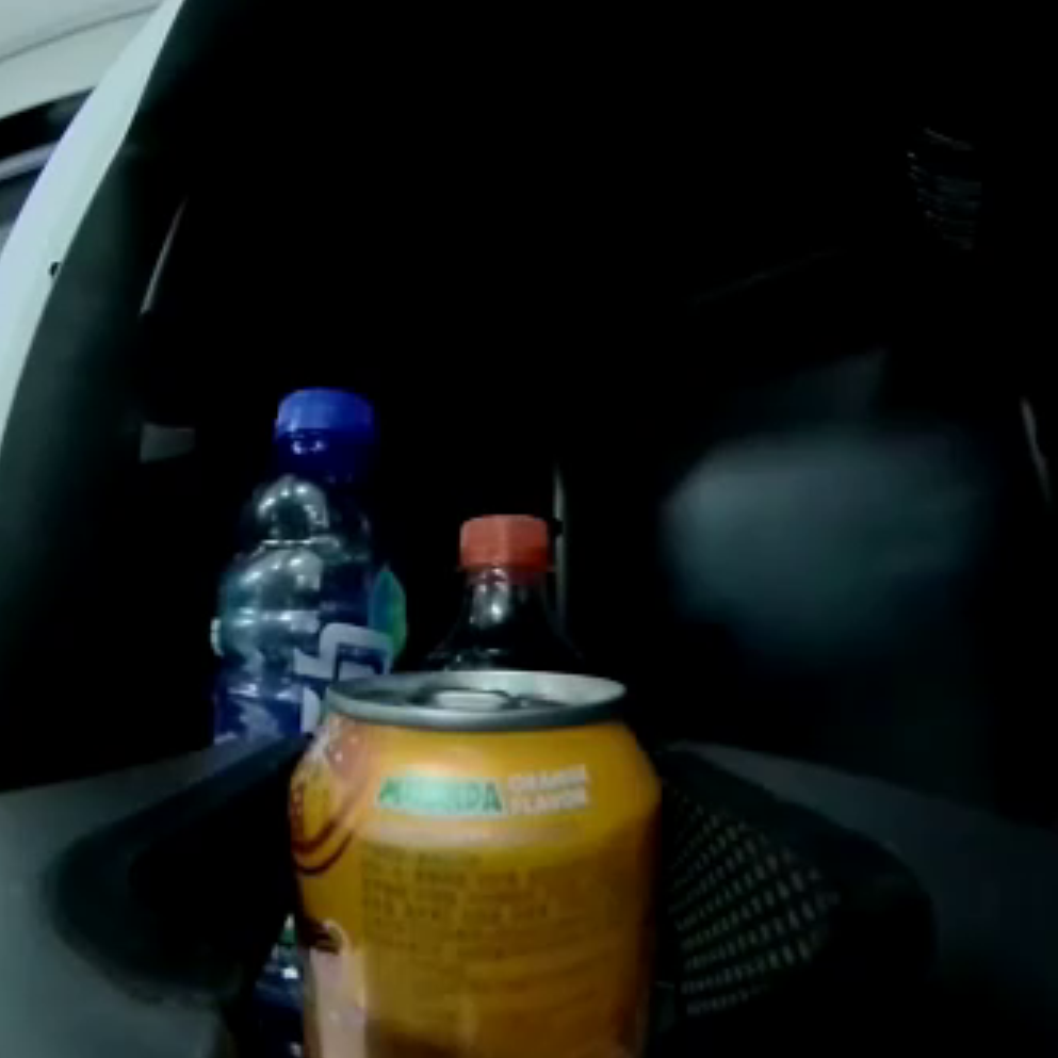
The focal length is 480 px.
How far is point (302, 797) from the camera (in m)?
0.07
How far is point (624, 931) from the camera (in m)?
0.06
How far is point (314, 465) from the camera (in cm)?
16.3
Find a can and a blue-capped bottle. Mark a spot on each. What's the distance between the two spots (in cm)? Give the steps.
Can: pixel (471, 819), depth ~ 6.0 cm
Blue-capped bottle: pixel (308, 599), depth ~ 13.9 cm
Offset across the image ~ 5.4 cm
Depth offset = 13.9 - 6.0 = 7.9 cm
Distance = sqrt(offset across the image**2 + depth offset**2) = sqrt(5.4**2 + 7.9**2) = 9.6 cm
